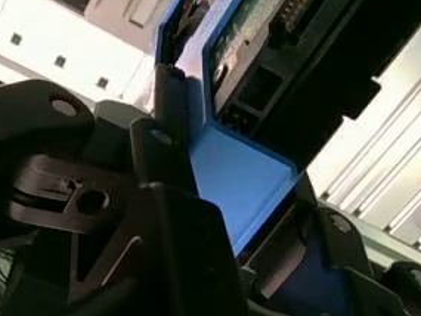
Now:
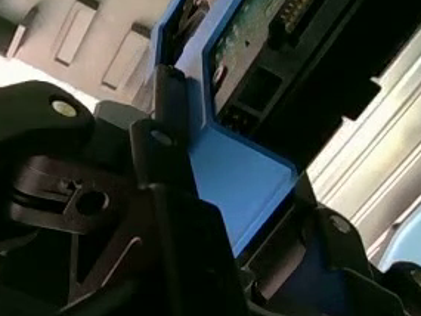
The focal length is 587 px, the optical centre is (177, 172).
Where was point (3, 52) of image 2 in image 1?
[80, 11]
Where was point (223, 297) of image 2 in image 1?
on the gripper
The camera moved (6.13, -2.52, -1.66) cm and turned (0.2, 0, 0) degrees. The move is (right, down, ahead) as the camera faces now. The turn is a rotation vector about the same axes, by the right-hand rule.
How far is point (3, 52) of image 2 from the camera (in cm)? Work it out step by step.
Match in image 1: (80, 11)
Lens distortion: small
With the camera's turn undone = (80, 11) rotated by (-0.2, 0, 0) degrees = (80, 13)
Shift in x = 80 - 3 = 77 px
Pixels from centre = 80 - 177 = -97 px
Depth = (focal length * move right - pixels from centre * move ahead) / shift = (587 * 6.13 - (-97) * (-1.66)) / 77 = (3598.31 - 161.02) / 77 = 3437.29 / 77 = 44.6 cm
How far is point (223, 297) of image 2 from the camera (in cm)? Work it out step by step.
Match in image 1: it moves with the camera, so can't triangulate
Depth by eye ≈ 8.3 cm
